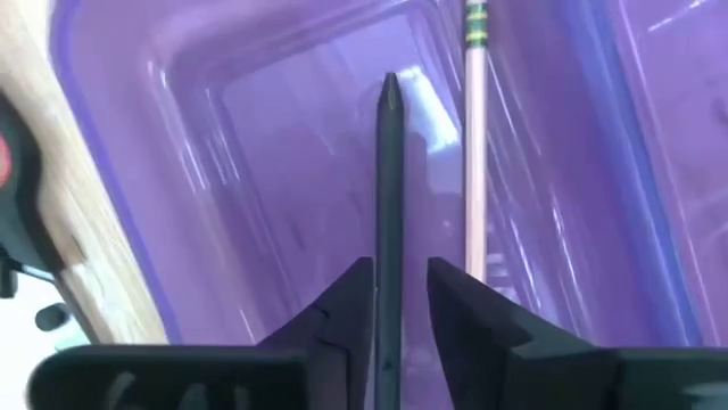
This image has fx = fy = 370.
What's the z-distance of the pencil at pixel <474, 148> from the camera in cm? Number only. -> 12.8
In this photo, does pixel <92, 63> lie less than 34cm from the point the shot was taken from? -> Yes.
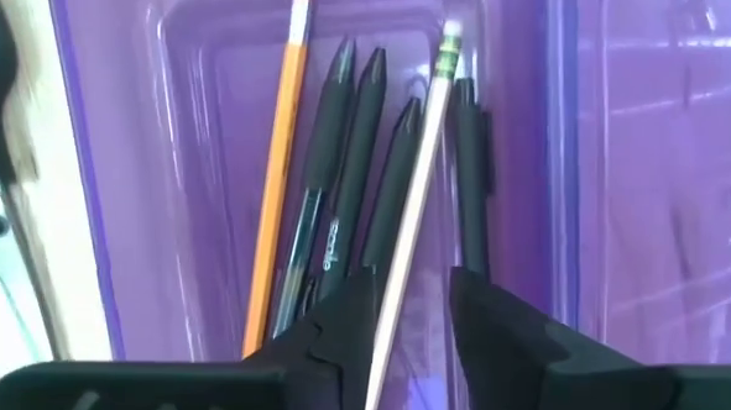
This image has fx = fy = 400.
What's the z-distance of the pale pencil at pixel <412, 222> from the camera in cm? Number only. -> 14.5
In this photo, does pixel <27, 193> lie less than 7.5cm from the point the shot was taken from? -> No.
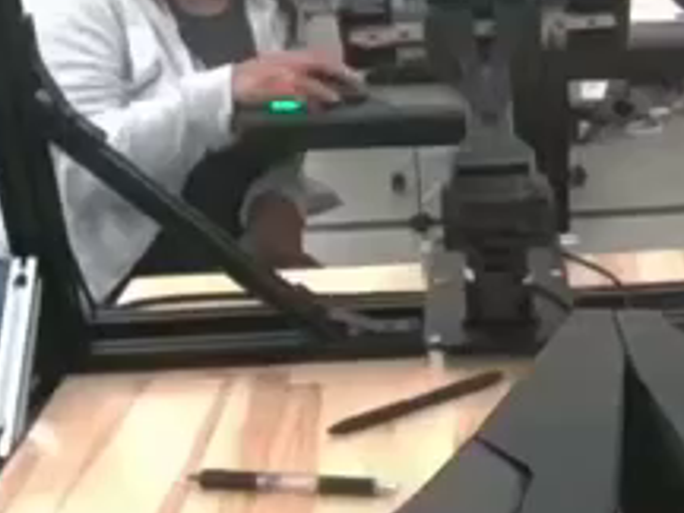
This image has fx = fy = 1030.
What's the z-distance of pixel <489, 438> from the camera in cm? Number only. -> 7.6
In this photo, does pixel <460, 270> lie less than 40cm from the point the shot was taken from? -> No.
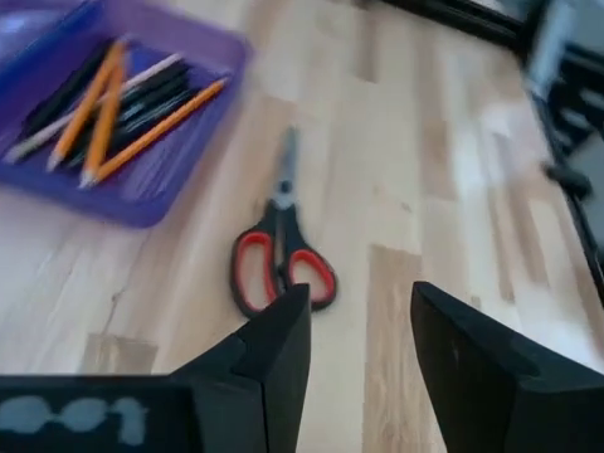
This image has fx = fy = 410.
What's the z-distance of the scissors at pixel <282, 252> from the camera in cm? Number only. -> 30.0
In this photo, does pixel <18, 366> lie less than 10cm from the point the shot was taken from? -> No.
